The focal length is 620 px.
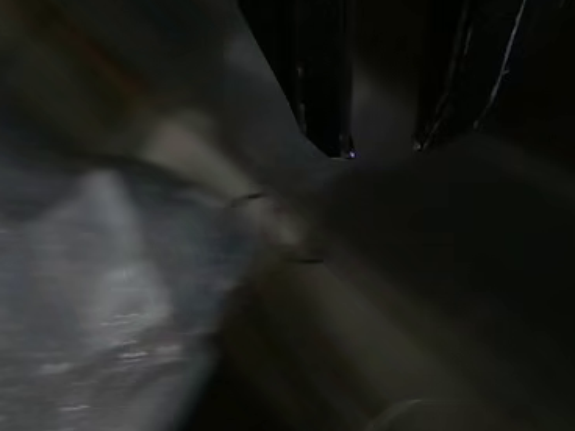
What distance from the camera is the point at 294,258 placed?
2.390ft

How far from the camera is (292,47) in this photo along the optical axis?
83 millimetres

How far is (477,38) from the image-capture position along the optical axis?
0.263ft

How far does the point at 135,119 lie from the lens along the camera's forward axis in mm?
884

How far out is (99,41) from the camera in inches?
34.76

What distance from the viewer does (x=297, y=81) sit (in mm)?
89

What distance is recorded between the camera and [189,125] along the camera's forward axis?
34.04 inches

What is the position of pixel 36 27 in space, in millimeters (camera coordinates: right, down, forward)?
(-338, -254, 855)

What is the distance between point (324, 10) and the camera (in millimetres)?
79

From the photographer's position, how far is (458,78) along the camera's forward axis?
0.086m
